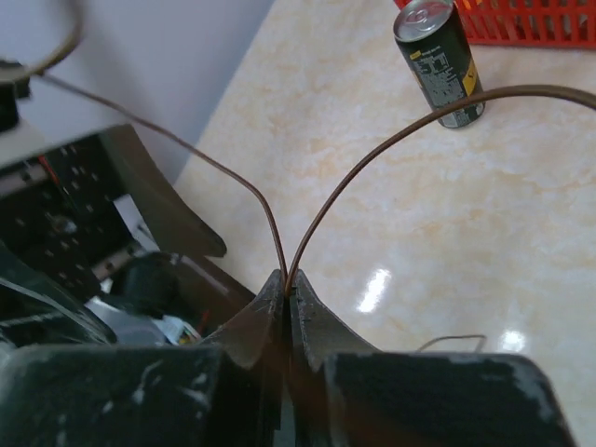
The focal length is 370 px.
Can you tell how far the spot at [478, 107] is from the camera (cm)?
The depth is 40.0 cm.
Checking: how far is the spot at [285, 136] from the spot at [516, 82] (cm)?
About 33.7 cm, straight-line.
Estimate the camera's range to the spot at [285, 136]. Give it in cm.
Maybe 61.1 cm.
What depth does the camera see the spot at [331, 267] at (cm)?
About 47.1 cm from the camera.
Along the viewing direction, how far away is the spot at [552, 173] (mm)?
Roughly 355 mm.
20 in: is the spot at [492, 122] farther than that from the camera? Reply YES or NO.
NO.
